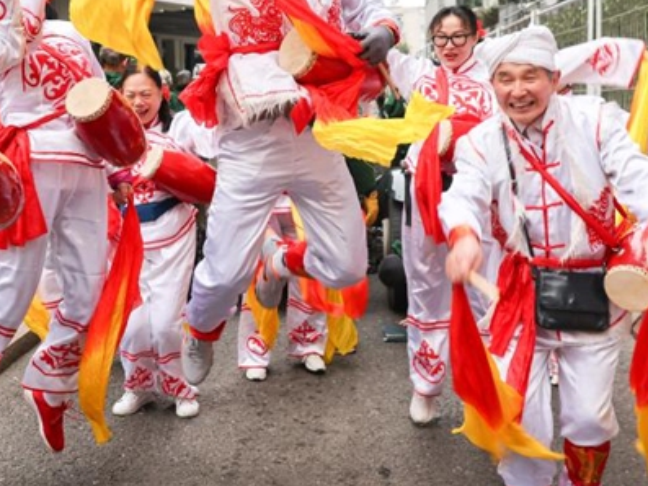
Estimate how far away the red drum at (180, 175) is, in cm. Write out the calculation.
Edge pixels: (140, 163), (214, 187)
Physical span ~ 38.2 cm
Span in pixels = sqrt((214 - 140)**2 + (187 - 163)**2) = 78 px
Focal length ~ 930 px
Distance from the camera = focal length * physical span / span in pixels = 930 * 38.2 / 78 = 455.5 cm
